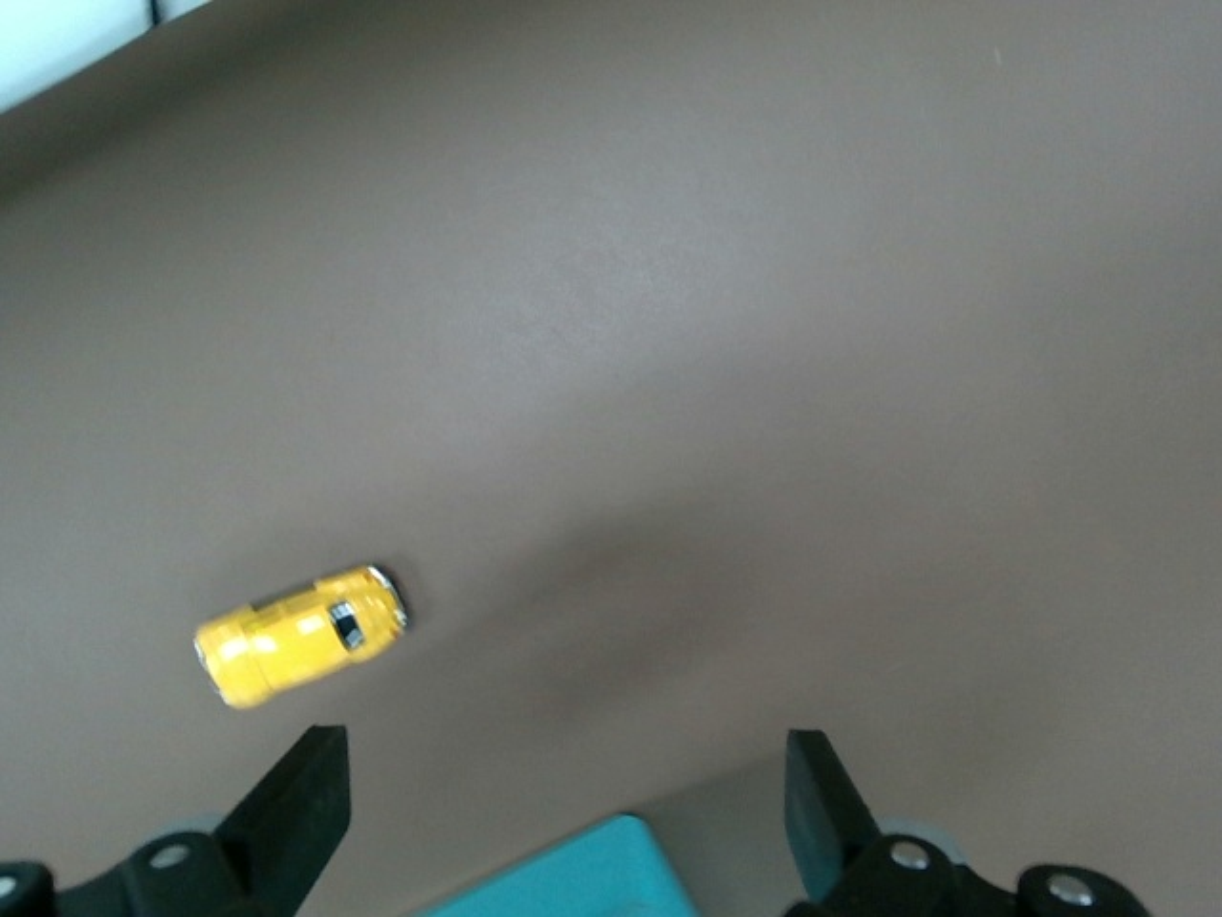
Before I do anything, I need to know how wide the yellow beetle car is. 4.6 centimetres
